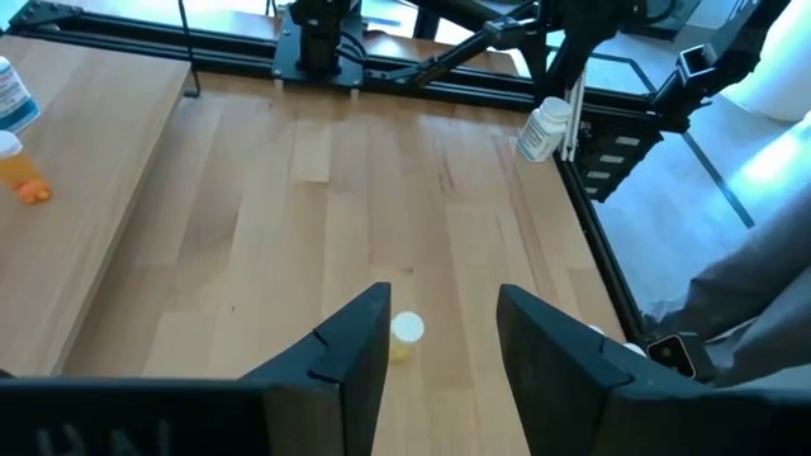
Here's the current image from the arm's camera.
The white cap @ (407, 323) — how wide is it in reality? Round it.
1 in
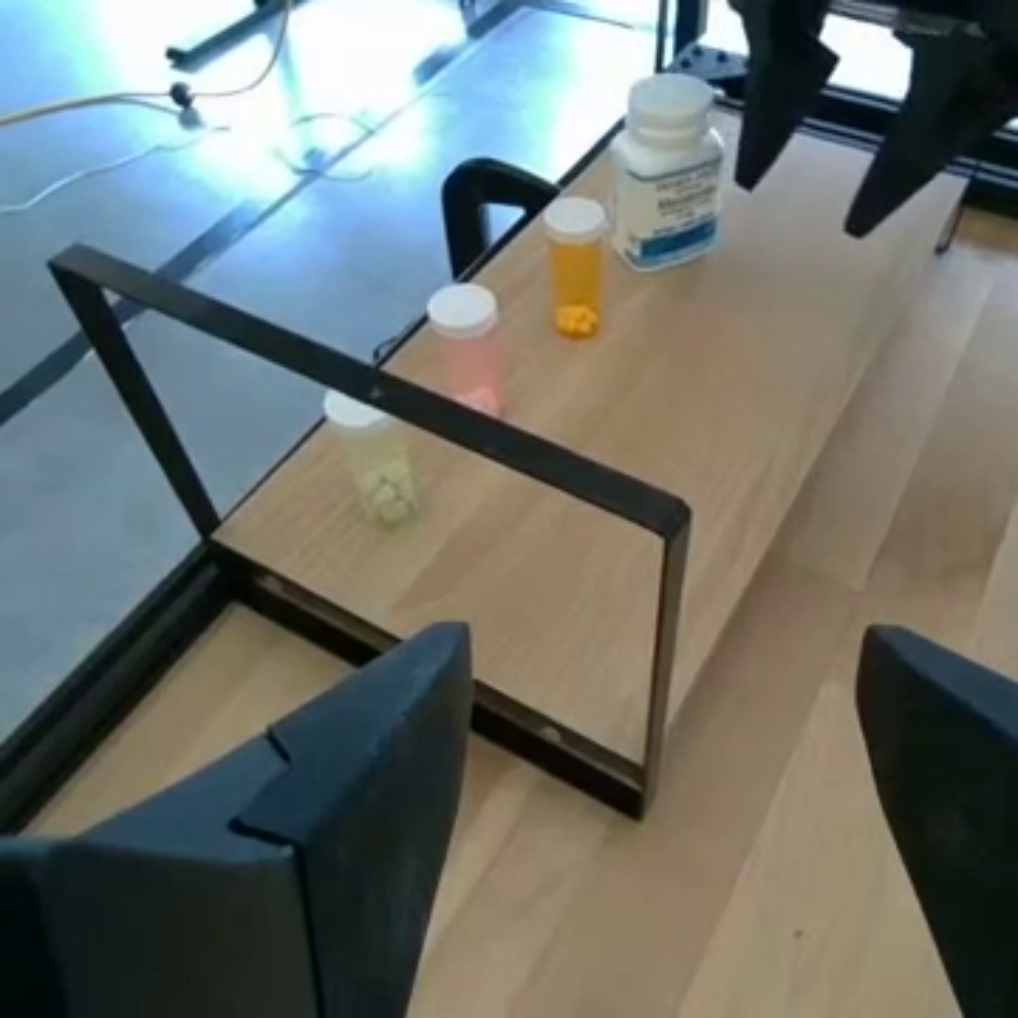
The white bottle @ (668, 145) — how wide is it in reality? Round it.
2 in
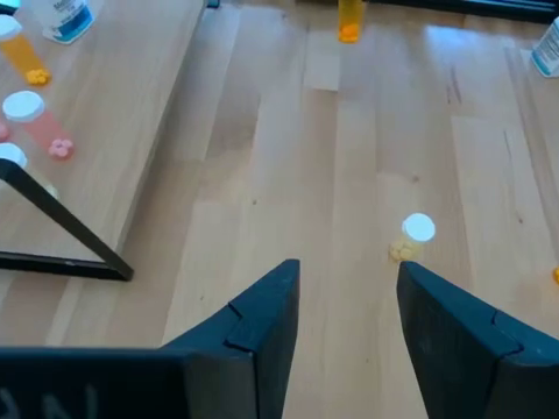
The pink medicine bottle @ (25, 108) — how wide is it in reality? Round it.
1 in
